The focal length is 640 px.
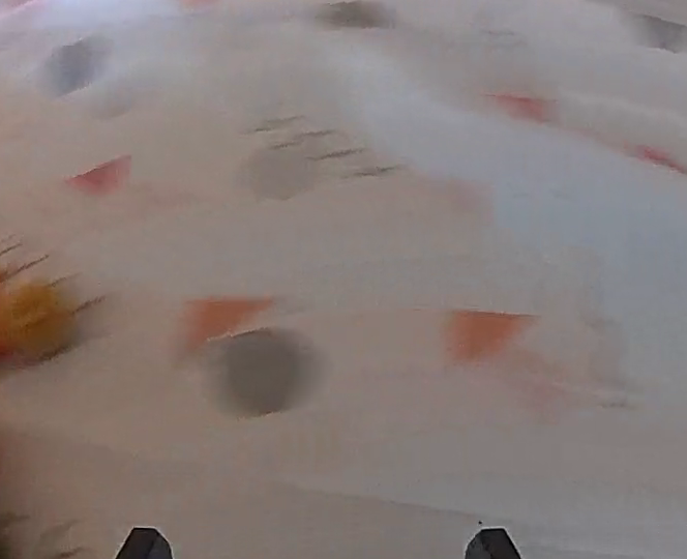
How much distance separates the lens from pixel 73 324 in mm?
207

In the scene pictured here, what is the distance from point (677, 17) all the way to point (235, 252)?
10.49 inches

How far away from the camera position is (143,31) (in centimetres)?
28.8

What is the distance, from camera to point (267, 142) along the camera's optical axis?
0.26 metres

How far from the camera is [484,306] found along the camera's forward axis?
203 mm

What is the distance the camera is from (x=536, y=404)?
18.1 centimetres

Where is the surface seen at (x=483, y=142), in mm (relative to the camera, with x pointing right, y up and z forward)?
(50, 50, 220)

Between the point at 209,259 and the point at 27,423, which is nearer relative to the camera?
the point at 27,423

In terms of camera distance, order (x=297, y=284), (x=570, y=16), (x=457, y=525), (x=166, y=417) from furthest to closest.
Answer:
(x=570, y=16)
(x=297, y=284)
(x=166, y=417)
(x=457, y=525)

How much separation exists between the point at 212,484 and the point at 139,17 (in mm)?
231

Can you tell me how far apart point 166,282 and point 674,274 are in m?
0.17

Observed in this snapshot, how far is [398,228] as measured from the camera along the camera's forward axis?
0.736 feet

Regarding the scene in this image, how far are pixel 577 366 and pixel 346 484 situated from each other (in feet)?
0.26

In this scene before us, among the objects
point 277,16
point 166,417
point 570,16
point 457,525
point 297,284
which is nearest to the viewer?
point 457,525

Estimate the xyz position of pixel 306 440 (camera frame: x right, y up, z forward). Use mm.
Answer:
(-11, -46, 180)

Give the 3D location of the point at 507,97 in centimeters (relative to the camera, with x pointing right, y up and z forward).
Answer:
(6.4, 7.3, 23.9)

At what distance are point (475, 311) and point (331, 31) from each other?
0.14 m

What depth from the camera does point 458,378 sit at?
0.618 feet

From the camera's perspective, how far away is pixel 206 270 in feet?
0.72

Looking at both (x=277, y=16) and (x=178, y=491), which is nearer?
(x=178, y=491)

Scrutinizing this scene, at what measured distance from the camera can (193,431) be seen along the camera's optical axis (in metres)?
0.18

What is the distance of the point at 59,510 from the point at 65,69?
0.22 meters

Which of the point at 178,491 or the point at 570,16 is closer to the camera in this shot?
the point at 178,491
